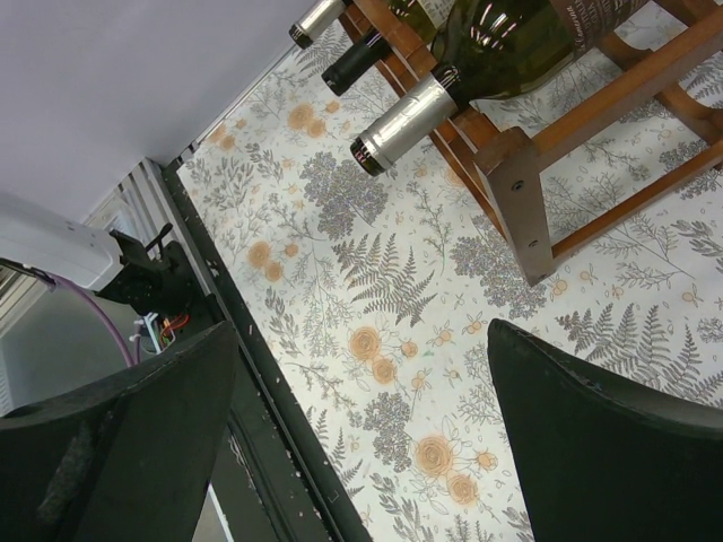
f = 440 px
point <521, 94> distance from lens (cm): 26.0
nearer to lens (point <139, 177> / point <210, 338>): point <210, 338>
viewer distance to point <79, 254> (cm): 49.0
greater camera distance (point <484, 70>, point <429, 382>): point <429, 382>
